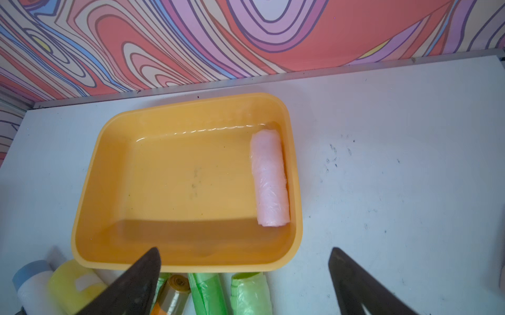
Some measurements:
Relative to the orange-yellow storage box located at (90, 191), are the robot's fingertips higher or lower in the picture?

lower

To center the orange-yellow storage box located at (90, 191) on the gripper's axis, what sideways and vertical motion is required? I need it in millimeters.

left by 271 millimeters, down by 101 millimeters

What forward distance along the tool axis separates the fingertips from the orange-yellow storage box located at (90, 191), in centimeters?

around 18.8 centimeters

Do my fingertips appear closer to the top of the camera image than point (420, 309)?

yes

